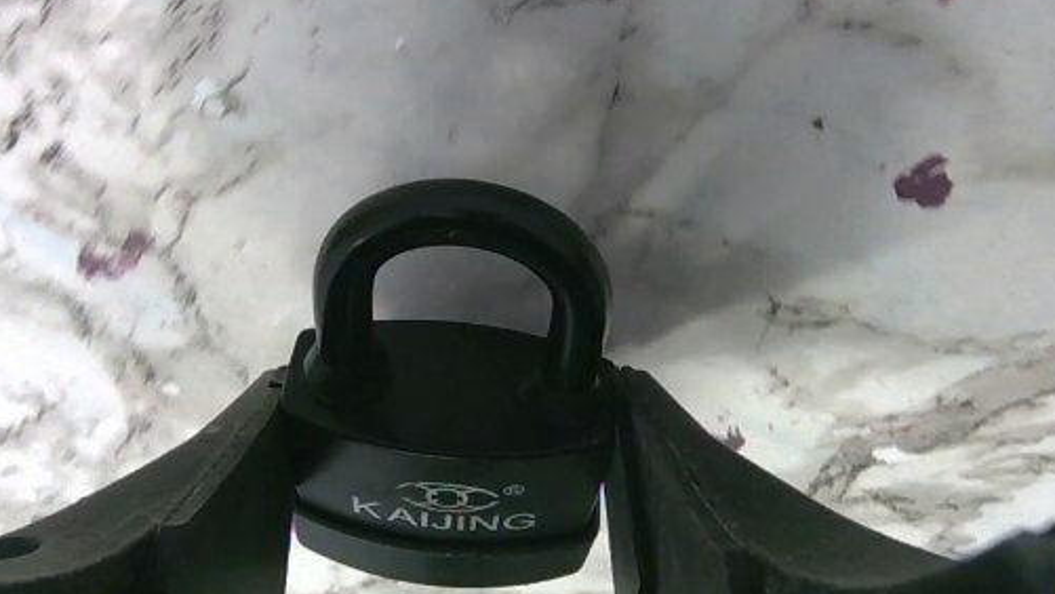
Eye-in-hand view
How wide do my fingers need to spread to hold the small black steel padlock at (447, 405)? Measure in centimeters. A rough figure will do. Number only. 5
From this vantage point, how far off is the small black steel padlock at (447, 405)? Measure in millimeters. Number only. 128
